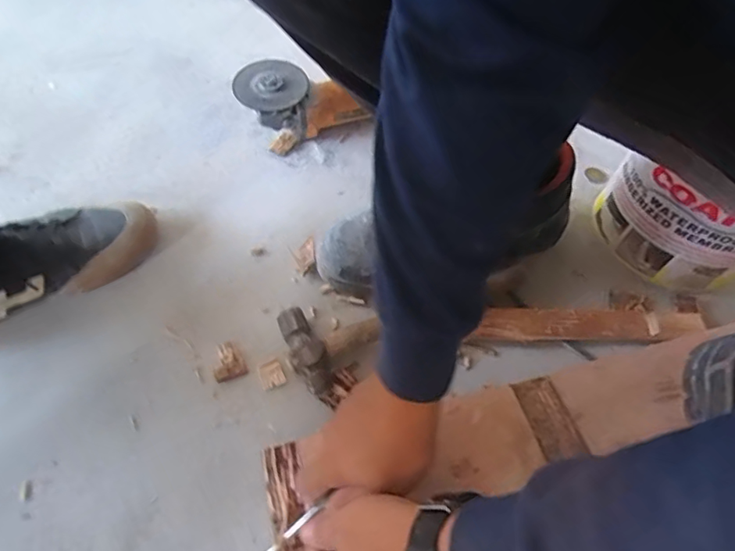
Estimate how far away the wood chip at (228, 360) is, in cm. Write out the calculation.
Edge pixels: (227, 342), (227, 382)
Real size ≈ 4.2 cm
Size in pixels = 382 - 342 = 40 px
Focal length ≈ 510 px
Depth = focal length × real size / size in pixels = 510 × 4.2 / 40 = 53.5 cm
